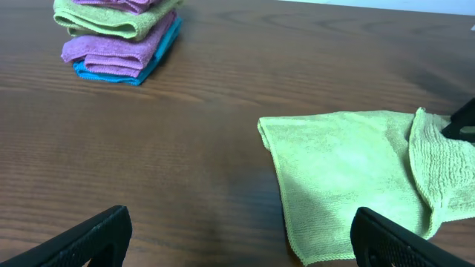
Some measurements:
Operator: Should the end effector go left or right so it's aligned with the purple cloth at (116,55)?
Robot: left
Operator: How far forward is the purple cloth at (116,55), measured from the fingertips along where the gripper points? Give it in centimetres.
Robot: 24.2 centimetres
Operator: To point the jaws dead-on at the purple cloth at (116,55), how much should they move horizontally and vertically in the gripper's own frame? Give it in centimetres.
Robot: left 15.5 centimetres and up 2.8 centimetres
